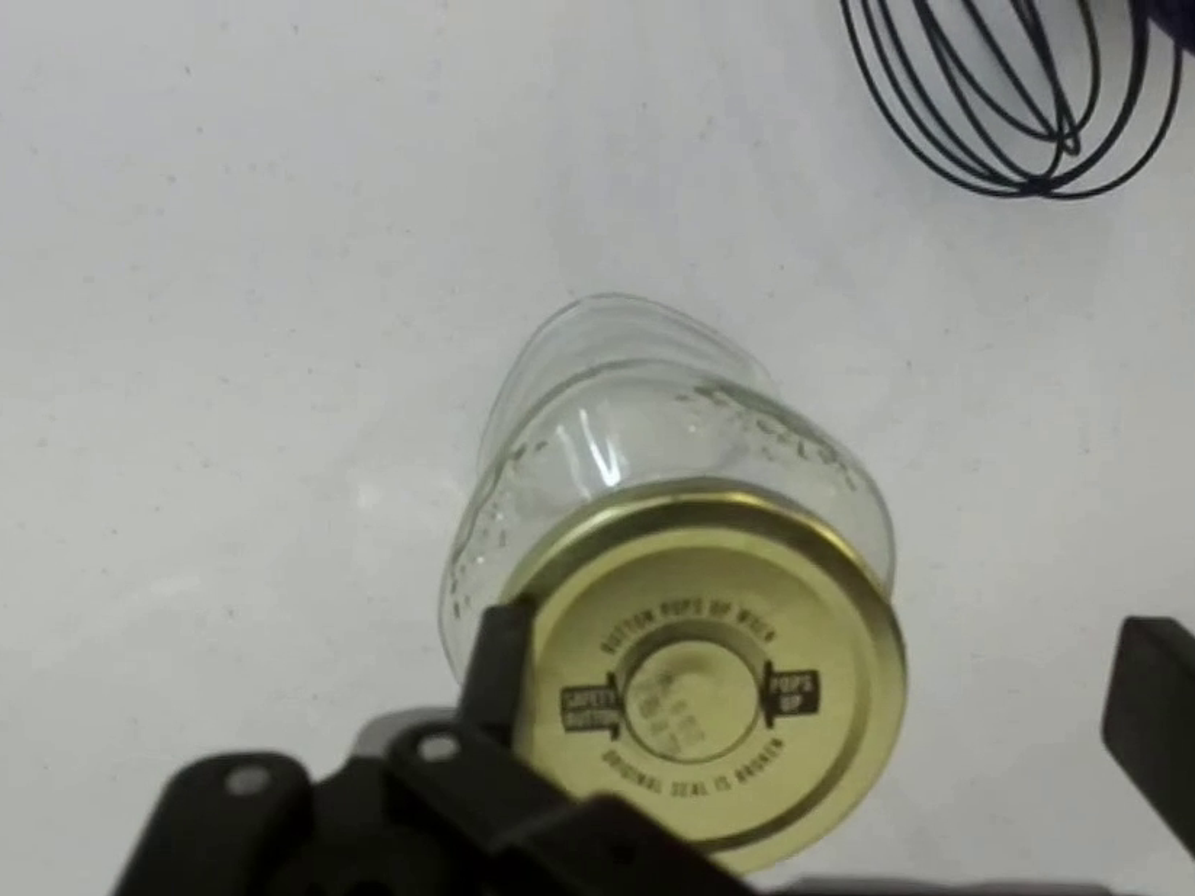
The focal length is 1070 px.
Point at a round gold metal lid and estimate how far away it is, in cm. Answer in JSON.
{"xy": [716, 677], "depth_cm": 15.2}
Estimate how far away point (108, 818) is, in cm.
36.6
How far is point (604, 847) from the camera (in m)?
0.091
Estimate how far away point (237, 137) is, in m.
0.301
